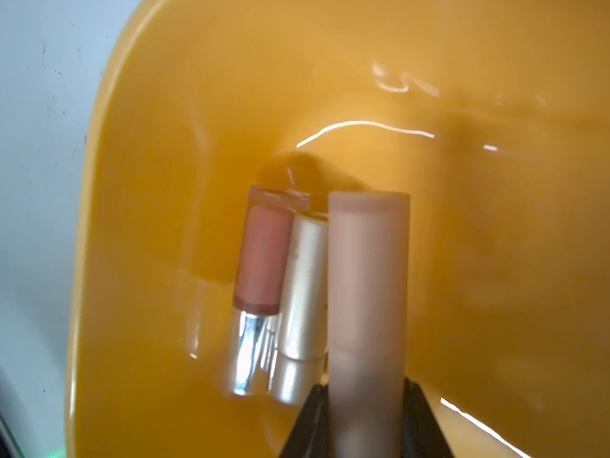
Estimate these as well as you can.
1. How far off is the spot at (487, 397) from whoever took this picture?
(A) 4.7 cm
(B) 9.3 cm
B
2. Along the camera's optical axis, how much farther is the spot at (48, 160) than the spot at (185, 382)?
(A) 14.6 cm
(B) 30.2 cm
(C) 62.1 cm
A
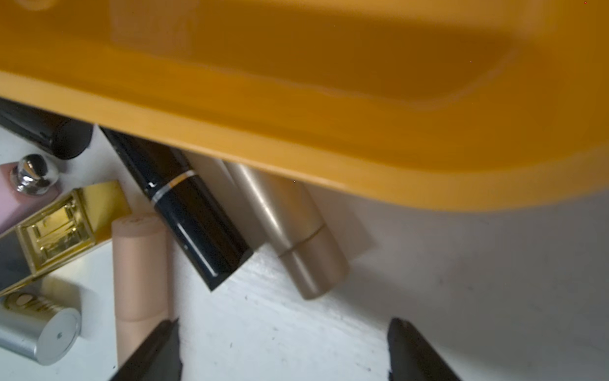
3. How far off is the spot at (466, 215) from whoever took this picture?
(A) 11.6 cm
(B) 25.2 cm
(C) 54.8 cm
(D) 5.3 cm
A
4. Along the camera's optical axis, how much farther is the spot at (99, 330) than the spot at (153, 46)?
(A) 3.7 cm
(B) 5.2 cm
(C) 2.6 cm
(D) 1.9 cm
A
